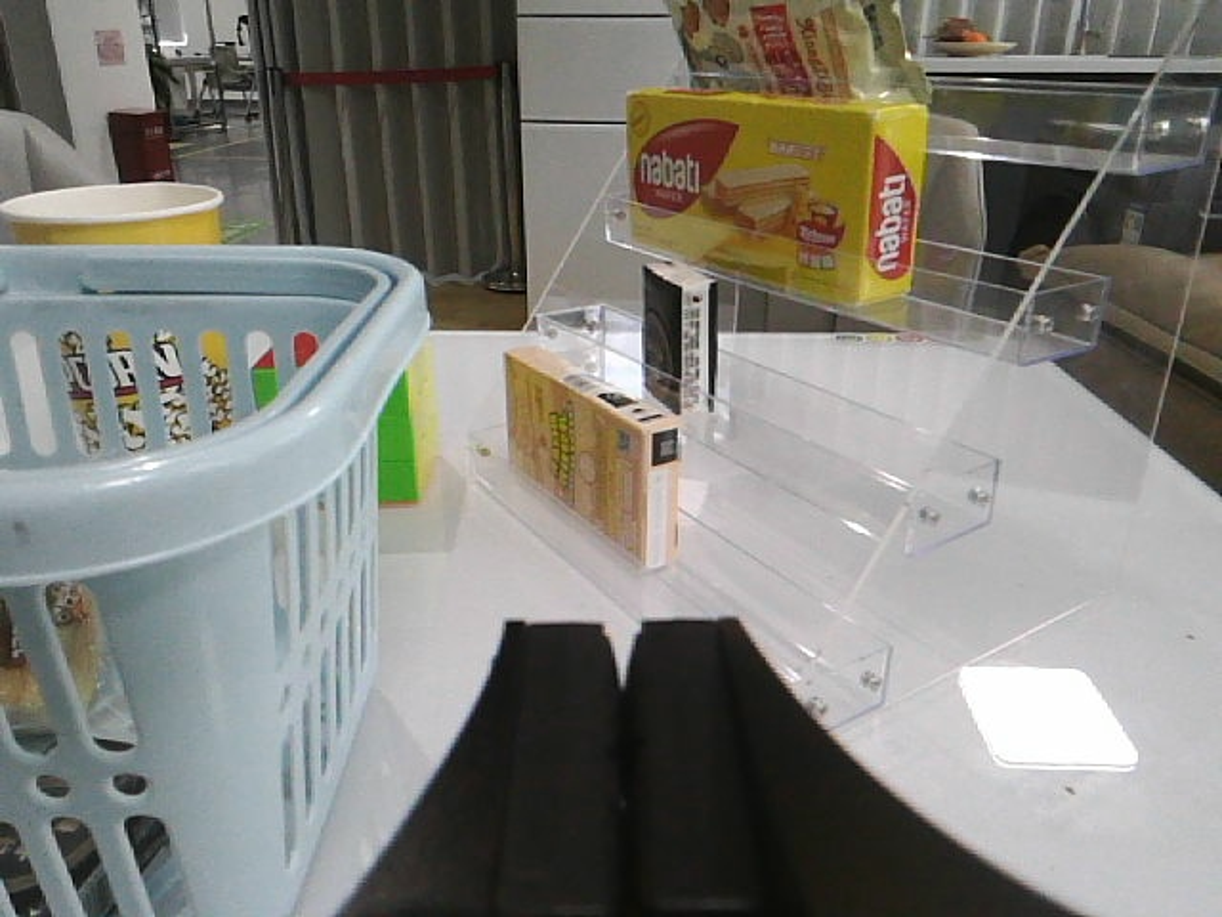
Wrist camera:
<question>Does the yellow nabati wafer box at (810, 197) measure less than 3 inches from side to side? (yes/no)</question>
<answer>no</answer>
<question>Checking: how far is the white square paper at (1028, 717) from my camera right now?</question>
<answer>approximately 15.9 inches</answer>
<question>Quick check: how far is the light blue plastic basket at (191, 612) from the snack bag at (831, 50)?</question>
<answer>approximately 16.3 inches</answer>
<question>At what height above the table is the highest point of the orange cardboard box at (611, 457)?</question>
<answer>approximately 3.4 inches</answer>
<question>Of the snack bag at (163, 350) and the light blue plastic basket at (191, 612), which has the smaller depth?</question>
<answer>the light blue plastic basket</answer>
